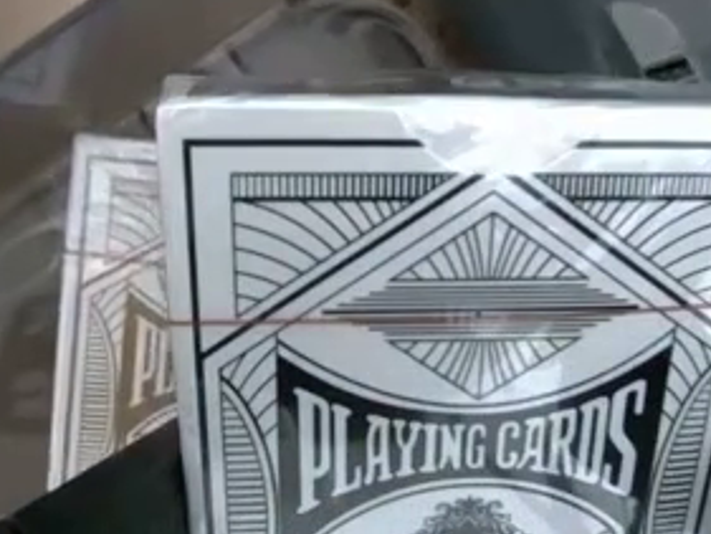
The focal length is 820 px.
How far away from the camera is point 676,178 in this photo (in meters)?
0.080

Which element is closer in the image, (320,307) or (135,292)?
(320,307)

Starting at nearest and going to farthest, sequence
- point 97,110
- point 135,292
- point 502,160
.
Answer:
point 502,160, point 135,292, point 97,110

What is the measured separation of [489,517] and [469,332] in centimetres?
2.4

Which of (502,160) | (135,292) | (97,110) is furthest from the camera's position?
(97,110)

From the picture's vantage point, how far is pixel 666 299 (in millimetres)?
85

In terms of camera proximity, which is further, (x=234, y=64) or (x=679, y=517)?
(x=234, y=64)

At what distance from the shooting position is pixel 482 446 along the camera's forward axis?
90 millimetres

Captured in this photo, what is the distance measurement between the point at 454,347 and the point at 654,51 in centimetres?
5.4

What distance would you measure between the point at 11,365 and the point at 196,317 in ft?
0.309

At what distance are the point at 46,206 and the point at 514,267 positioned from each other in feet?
0.355

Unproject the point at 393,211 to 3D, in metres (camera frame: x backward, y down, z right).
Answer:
(-0.080, -0.005, 0.004)

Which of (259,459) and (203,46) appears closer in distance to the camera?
(259,459)

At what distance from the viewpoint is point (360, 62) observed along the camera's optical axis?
16.7cm

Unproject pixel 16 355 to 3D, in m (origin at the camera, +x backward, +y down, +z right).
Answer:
(-0.160, 0.017, -0.066)

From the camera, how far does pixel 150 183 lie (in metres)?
0.137

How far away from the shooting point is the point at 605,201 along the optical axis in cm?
8.1

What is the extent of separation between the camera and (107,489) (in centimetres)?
8.0

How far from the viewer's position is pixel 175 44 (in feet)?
0.531

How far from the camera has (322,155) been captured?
78 millimetres

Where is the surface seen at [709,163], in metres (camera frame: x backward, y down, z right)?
(-0.080, -0.010, 0.035)

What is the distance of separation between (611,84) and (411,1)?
0.086 meters

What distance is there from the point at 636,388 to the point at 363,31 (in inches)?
4.07
